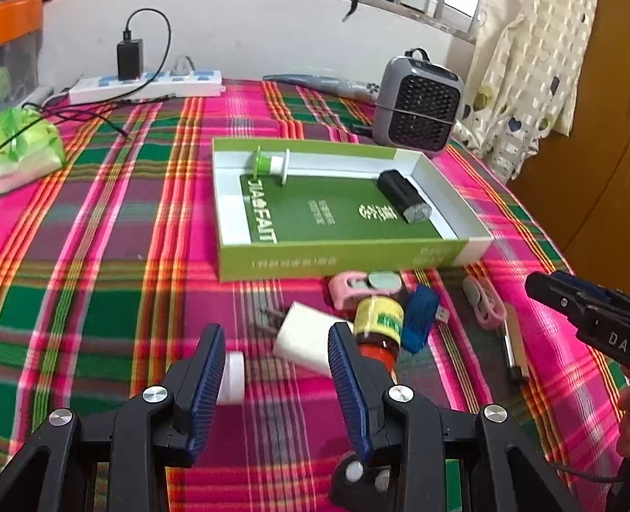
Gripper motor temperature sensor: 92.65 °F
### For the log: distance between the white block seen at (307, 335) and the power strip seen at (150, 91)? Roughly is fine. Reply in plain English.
Looks like 0.44 m.

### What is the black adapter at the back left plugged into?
The white power strip

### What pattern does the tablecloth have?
Multicoloured plaid

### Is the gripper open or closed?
The gripper is open.

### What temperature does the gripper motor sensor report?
The gripper motor sensor reports 92.65 °F.

